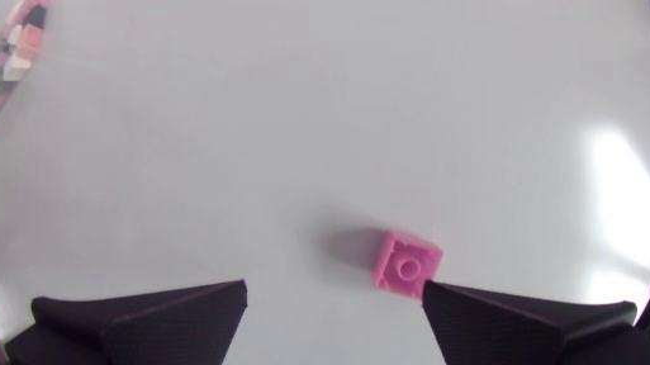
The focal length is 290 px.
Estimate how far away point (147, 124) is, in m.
0.162
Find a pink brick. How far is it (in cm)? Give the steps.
Location: (406, 264)
Endpoints: (396, 293), (414, 237)
Size in pixels = sqrt((414 - 396)^2 + (293 - 237)^2) = 59 px
True size ≈ 3.4 cm
Depth = focal length * true size / size in pixels = 290 * 3.4 / 59 = 16.7 cm
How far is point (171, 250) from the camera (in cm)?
17.8
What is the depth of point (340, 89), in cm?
15.9
